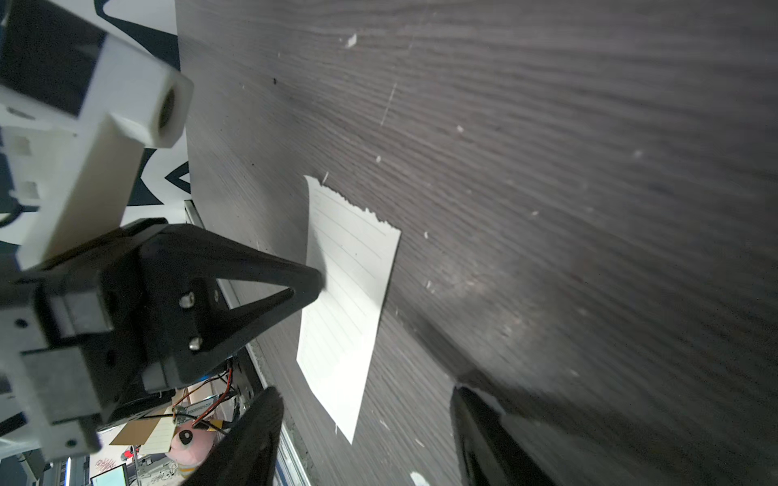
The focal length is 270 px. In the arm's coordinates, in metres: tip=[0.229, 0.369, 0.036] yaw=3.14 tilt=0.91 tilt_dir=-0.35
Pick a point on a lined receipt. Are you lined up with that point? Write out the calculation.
Lined receipt: pixel (352, 244)
Where the gripper would land, going straight down: (420, 372)
Gap right in the picture: about -0.043 m
Gap up in the picture: about 0.043 m
Picture right, in the arm's axes = (cos(yaw), sin(yaw)) = (cos(3.14), sin(3.14)) = (-1.000, 0.002)
Picture up, in the arm's axes = (-sin(yaw), cos(yaw)) = (-0.002, -1.000)
Move = gap right * picture right + gap up * picture up = -0.043 * (-1.000, 0.002) + 0.043 * (-0.002, -1.000) = (0.043, -0.043) m
Goal = tip + move = (0.229, 0.369) + (0.043, -0.043) = (0.272, 0.326) m
Distance to move = sqrt(0.043^2 + (-0.043)^2) = 0.061 m
Lined up (within 0.02 m)? 0.061 >= 0.02, so no
